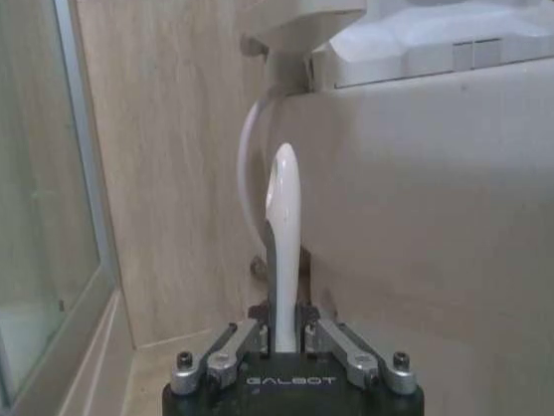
the surface at column 185, row 137 camera depth:
23.9 inches
camera-to-surface at column 187, row 190 distance:
24.1 inches
depth order the surface at column 61, row 132 vs the surface at column 203, row 281 - farther:
the surface at column 203, row 281
the surface at column 189, row 184 depth (from camera):
24.2 inches
